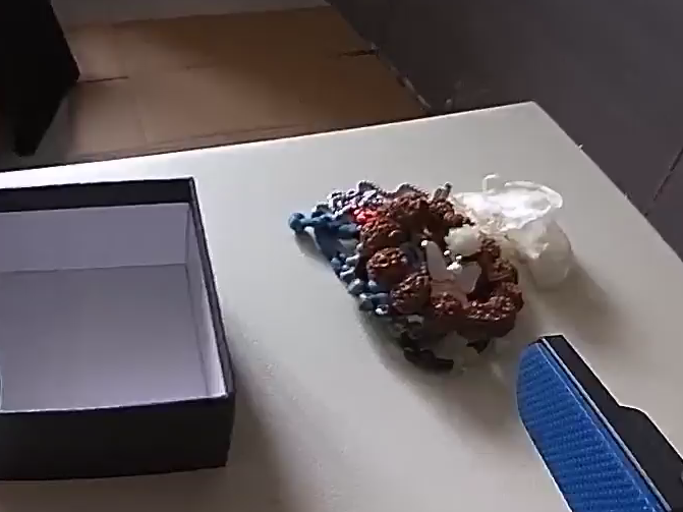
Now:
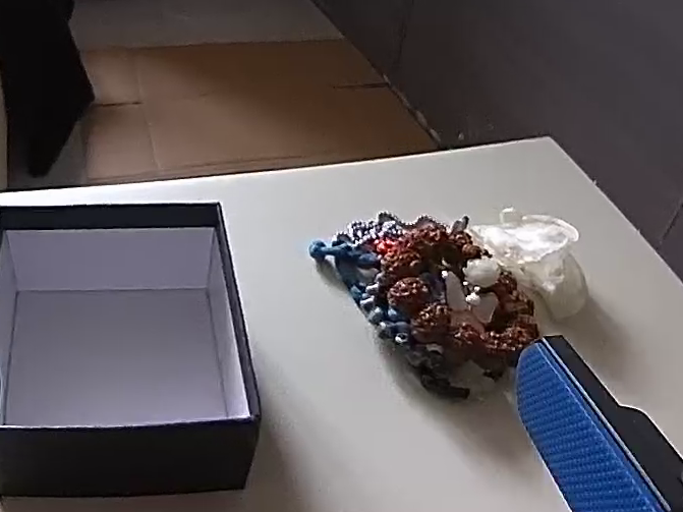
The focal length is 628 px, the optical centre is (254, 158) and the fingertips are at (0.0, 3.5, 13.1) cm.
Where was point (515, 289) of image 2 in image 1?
[498, 257]
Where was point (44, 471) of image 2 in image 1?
[25, 455]
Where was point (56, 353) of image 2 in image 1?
[38, 335]
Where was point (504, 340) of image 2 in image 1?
[487, 310]
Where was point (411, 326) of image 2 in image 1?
[391, 297]
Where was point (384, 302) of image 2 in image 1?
[364, 273]
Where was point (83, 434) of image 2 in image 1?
[63, 416]
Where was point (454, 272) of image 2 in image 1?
[435, 241]
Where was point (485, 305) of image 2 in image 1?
[467, 275]
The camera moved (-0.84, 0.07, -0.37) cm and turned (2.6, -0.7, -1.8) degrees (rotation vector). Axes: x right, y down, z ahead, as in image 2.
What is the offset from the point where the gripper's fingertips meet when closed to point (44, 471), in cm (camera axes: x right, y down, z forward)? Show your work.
Match in image 1: (25, 455)
Lens distortion: too large to triangulate
Depth ~ 20.0 cm
Right of the camera ~ -7.7 cm
Down from the camera ~ 11.5 cm
Offset = (right, down, depth) - fingertips = (-7.7, 11.5, 20.0) - (0.0, 3.5, 13.1) = (-7.7, 8.0, 6.9) cm
Is that point where the fingertips would close? no
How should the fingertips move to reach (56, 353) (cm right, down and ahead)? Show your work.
Match in image 1: (38, 335)
Lens distortion: too large to triangulate
Depth ~ 27.2 cm
Right of the camera ~ -9.2 cm
Down from the camera ~ 9.1 cm
Offset = (right, down, depth) - fingertips = (-9.2, 9.1, 27.2) - (0.0, 3.5, 13.1) = (-9.2, 5.6, 14.1) cm
Is that point where the fingertips would close? no
